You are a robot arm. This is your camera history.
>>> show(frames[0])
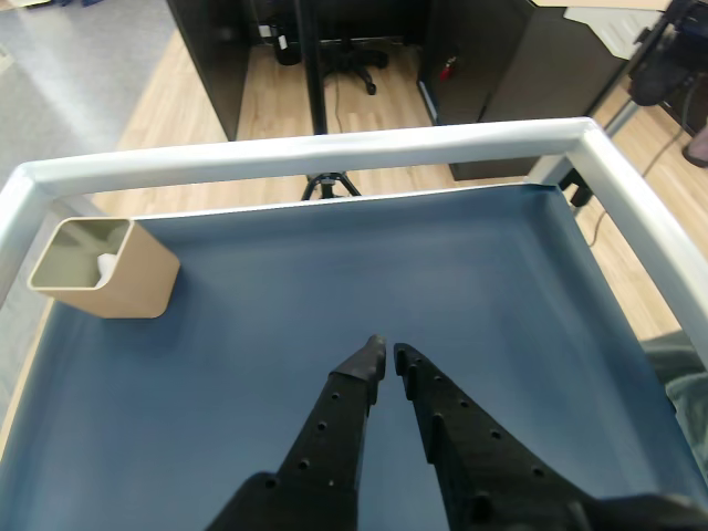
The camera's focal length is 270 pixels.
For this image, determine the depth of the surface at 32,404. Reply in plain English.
About 18.2 cm from the camera.

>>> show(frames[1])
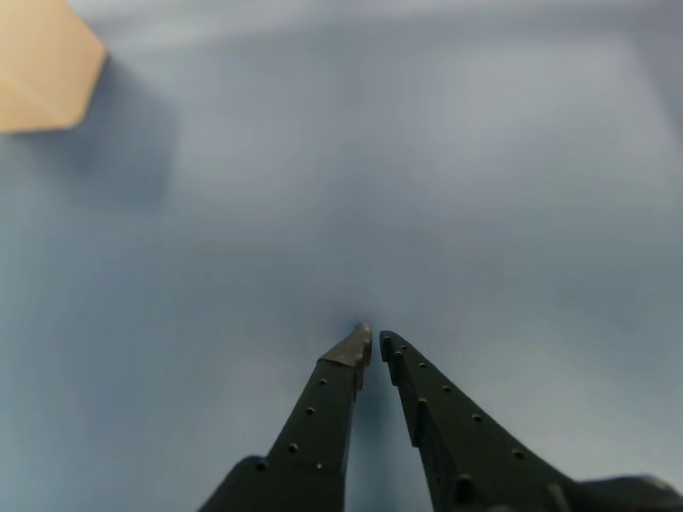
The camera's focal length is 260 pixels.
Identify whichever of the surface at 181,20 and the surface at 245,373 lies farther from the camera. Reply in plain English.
The surface at 181,20 is more distant.

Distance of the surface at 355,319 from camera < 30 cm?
yep

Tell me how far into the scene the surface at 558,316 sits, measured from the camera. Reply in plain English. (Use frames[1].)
Looks like 12.0 cm.

